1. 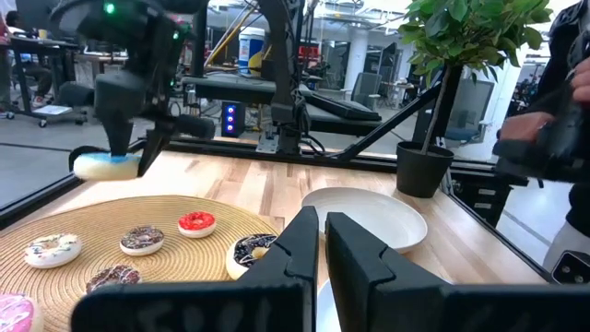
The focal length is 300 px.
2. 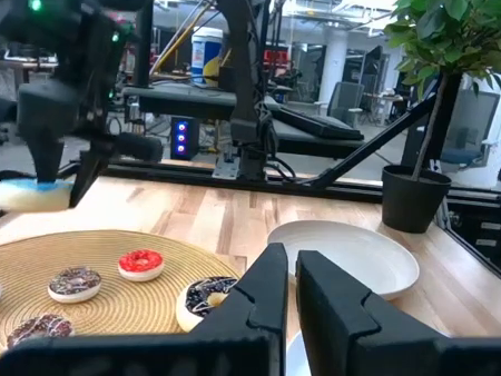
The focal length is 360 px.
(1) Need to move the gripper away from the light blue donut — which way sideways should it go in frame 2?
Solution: right
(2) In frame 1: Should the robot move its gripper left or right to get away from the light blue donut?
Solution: right
